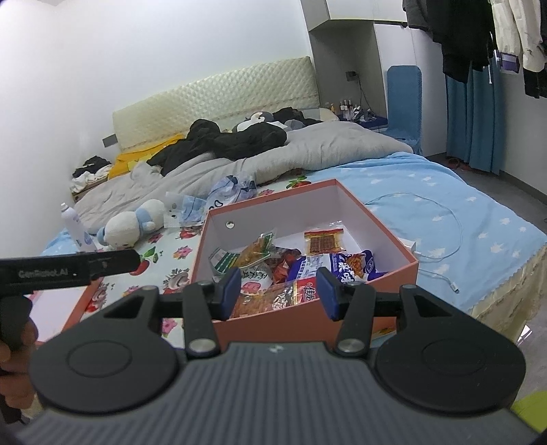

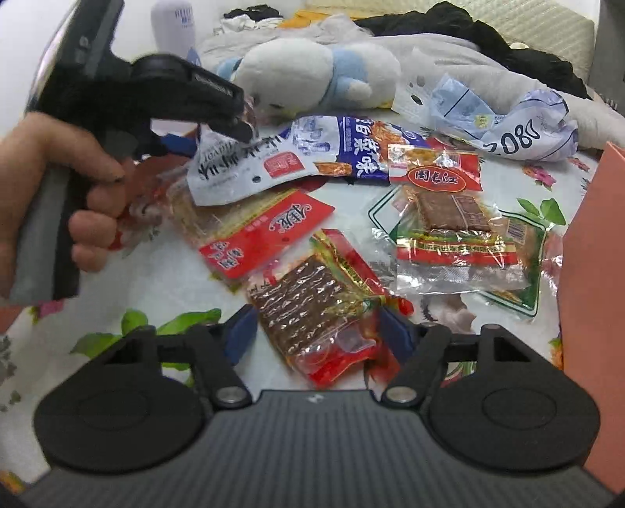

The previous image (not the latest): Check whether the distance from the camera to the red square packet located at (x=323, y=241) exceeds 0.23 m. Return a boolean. true
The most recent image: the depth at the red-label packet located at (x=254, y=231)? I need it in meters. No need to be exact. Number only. 0.22
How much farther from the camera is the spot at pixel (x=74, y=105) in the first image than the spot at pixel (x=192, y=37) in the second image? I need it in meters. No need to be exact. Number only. 1.41
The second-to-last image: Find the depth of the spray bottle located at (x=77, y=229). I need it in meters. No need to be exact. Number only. 0.60
